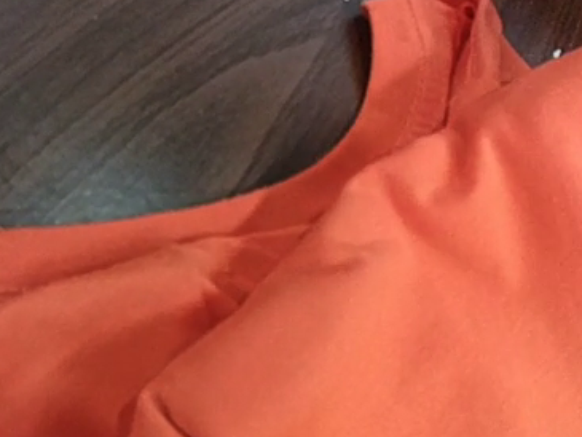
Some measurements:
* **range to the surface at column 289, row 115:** 16.9 centimetres.
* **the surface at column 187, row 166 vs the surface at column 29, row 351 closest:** The surface at column 29, row 351.
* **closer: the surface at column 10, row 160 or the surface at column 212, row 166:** The surface at column 10, row 160.
